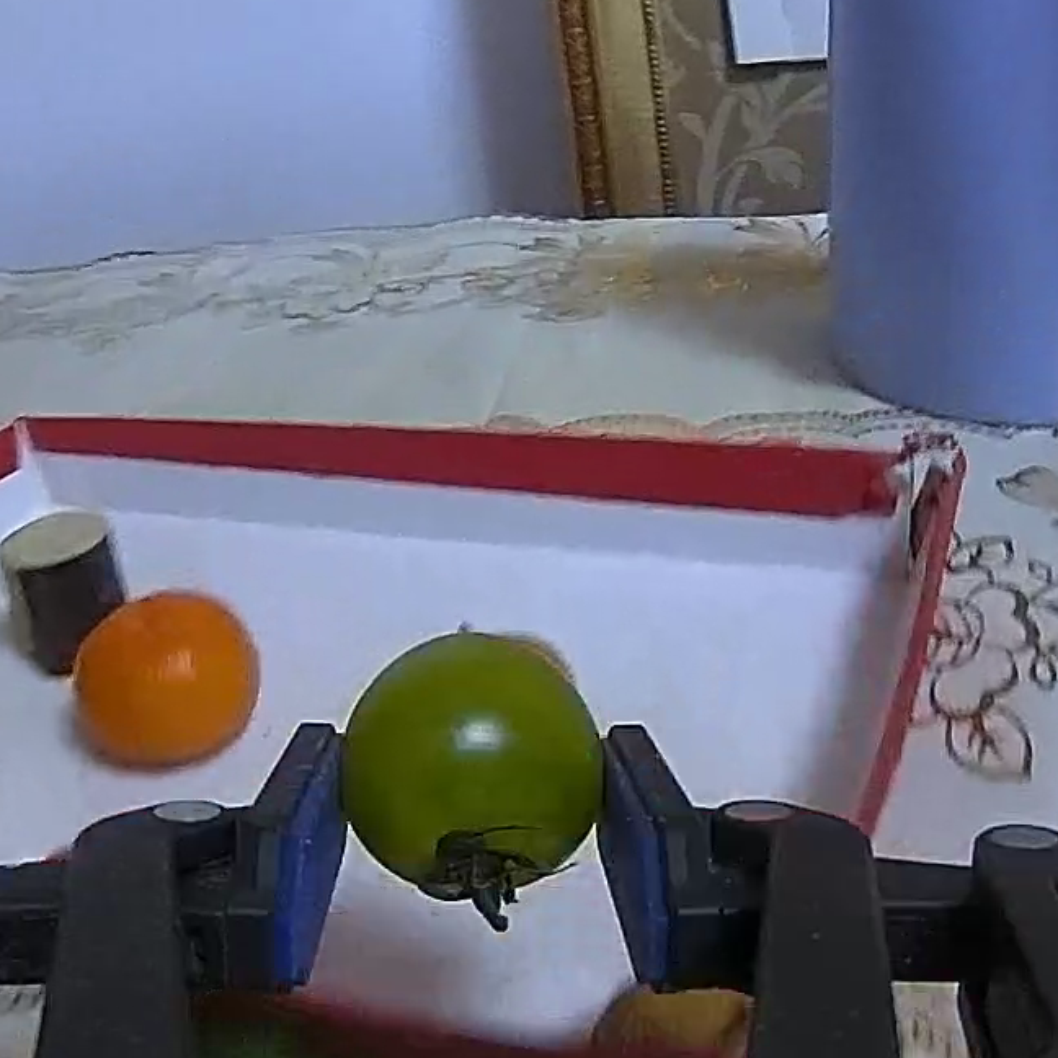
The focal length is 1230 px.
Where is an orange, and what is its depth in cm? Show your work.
Pixel: (167, 678)
Edges: (69, 680), (260, 680)
Size in pixels = 260 - 69 = 191 px
Physical size ≈ 4.6 cm
Depth = focal length * physical size / size in pixels = 1230 * 4.6 / 191 = 29.6 cm
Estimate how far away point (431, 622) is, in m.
0.321
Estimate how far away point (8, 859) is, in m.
0.254
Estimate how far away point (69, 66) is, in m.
1.003
